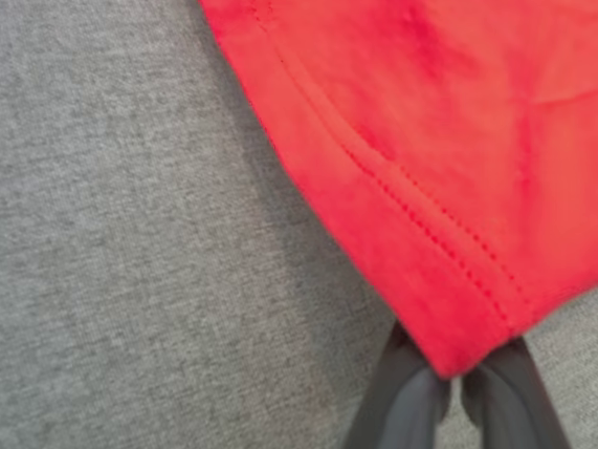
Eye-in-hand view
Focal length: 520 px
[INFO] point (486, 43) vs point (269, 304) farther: Point (486, 43)
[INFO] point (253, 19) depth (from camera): 13.9 cm
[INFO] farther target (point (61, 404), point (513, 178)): Point (513, 178)
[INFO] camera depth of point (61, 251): 11.6 cm
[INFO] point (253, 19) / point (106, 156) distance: 5.0 cm
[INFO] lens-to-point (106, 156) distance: 12.4 cm
